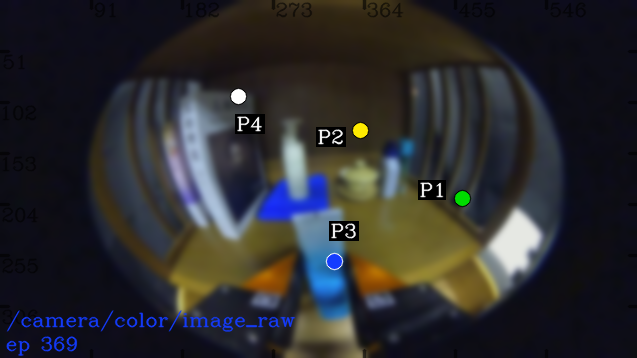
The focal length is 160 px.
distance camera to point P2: 15.4 inches
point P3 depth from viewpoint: 4.9 inches
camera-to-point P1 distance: 9.3 inches
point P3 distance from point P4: 12.4 inches
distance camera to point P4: 8.6 inches
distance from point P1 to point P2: 12.2 inches
